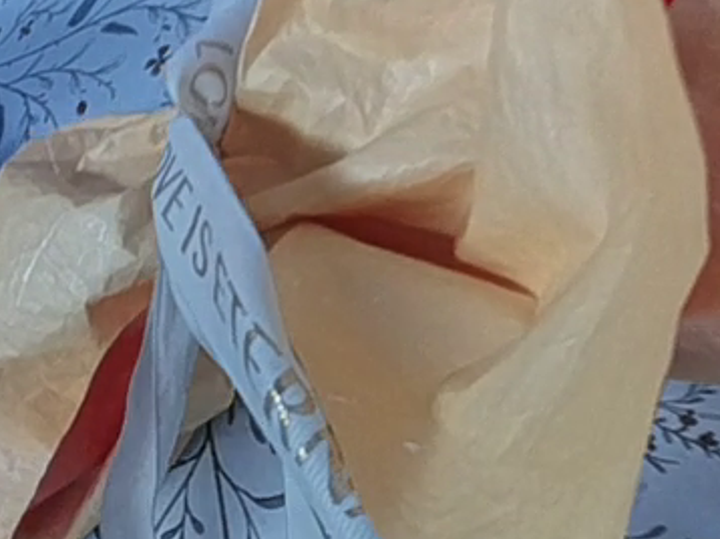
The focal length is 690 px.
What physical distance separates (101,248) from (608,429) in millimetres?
107

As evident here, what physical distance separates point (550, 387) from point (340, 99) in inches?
2.66

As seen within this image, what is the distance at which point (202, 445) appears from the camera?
18.1 centimetres

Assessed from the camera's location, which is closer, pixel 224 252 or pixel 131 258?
pixel 224 252

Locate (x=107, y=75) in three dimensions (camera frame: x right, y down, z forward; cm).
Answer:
(-10.6, -7.9, 26.4)

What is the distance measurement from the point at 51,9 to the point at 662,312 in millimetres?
343

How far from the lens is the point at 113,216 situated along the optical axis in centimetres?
13.5

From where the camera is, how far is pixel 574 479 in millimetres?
71

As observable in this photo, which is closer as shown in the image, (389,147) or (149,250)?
(389,147)

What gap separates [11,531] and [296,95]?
12.3 cm

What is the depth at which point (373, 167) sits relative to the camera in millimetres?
117

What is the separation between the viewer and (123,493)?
0.150 meters

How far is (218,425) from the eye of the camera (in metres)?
0.181

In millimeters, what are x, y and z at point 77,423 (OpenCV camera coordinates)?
(-65, 35, 147)

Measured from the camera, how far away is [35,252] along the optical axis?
143 millimetres

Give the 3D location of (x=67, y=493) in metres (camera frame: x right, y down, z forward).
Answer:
(-0.076, 0.057, 0.159)

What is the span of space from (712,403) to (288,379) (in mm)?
95

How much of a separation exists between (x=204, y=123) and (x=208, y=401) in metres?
0.067

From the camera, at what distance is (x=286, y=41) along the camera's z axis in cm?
12.1

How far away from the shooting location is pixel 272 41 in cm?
12.2
